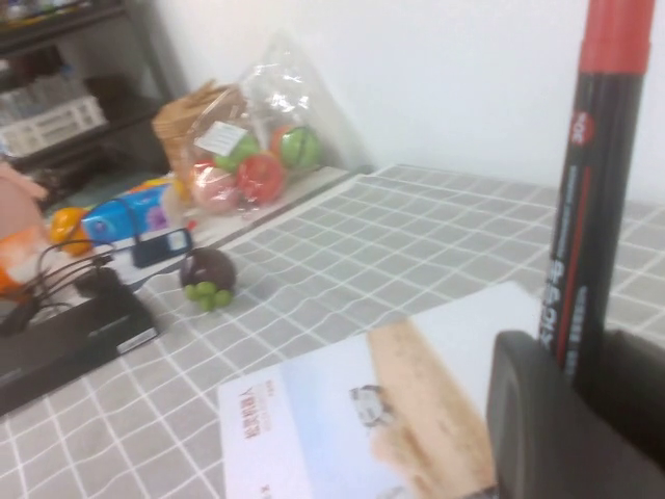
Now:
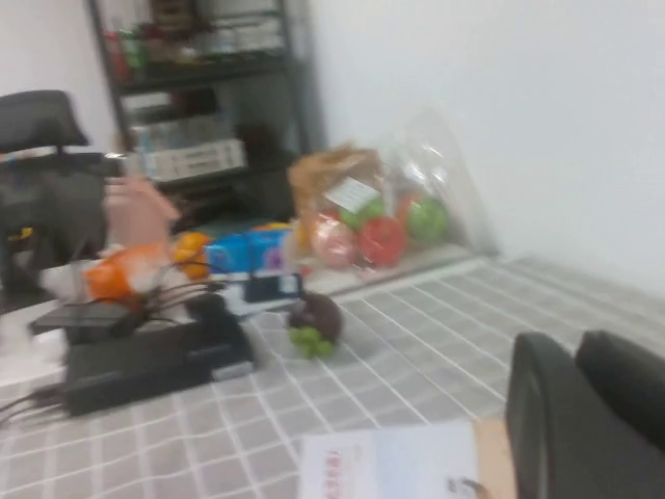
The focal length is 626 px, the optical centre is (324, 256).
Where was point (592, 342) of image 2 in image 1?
on the gripper
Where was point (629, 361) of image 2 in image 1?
on the gripper
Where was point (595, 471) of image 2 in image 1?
on the gripper
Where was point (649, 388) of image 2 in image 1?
on the gripper
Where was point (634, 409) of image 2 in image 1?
on the gripper
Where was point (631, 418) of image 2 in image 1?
on the gripper
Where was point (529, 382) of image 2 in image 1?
on the gripper
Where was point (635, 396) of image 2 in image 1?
on the gripper
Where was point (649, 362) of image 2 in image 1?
on the gripper
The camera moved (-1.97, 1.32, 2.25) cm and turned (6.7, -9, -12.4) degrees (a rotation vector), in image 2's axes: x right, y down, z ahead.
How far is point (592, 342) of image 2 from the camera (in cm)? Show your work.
Same point in image 1: it moves with the camera, so can't triangulate
Estimated depth ≈ 10.8 cm
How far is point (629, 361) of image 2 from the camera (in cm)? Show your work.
Same point in image 1: it moves with the camera, so can't triangulate
Estimated depth ≈ 9.6 cm
